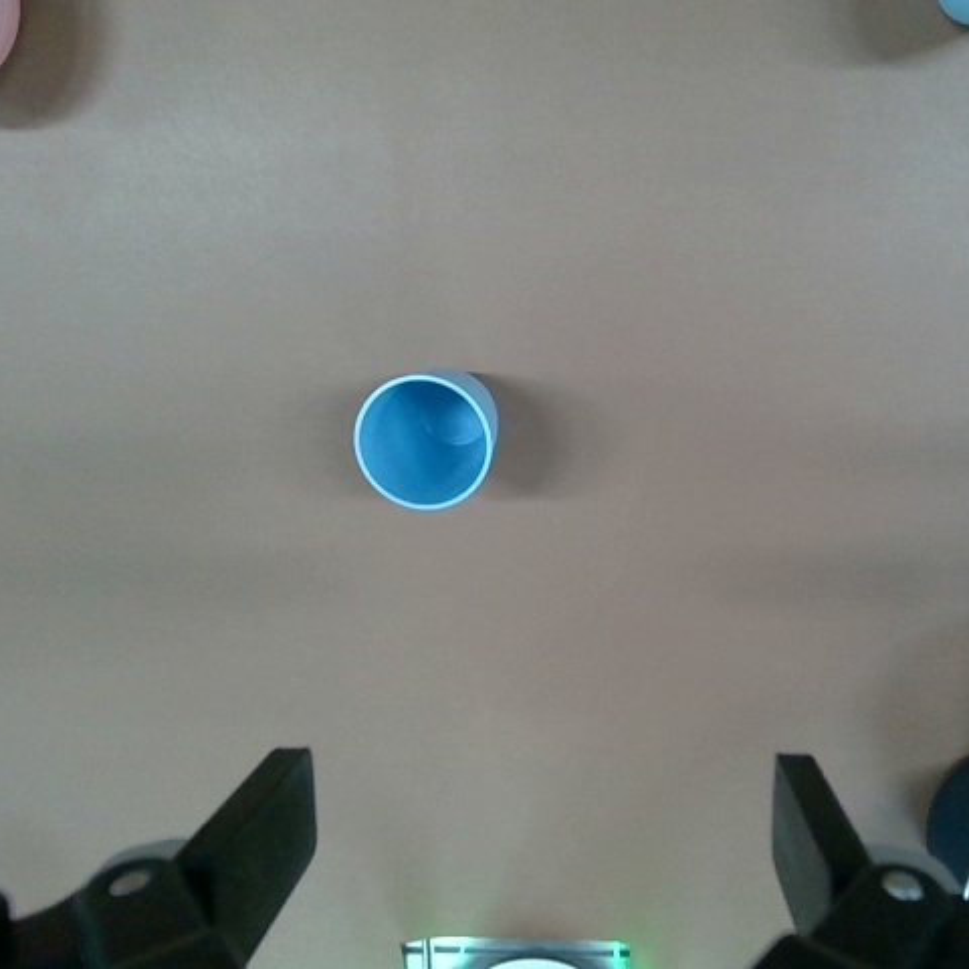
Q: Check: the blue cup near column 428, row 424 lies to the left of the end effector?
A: yes
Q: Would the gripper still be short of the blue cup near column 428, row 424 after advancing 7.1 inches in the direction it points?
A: yes
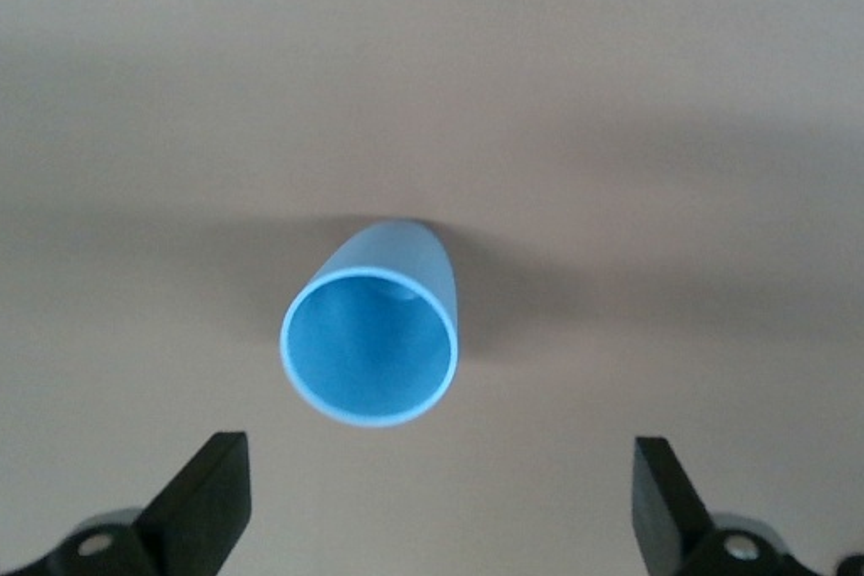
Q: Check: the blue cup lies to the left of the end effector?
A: yes
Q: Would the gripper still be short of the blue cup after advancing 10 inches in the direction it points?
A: no
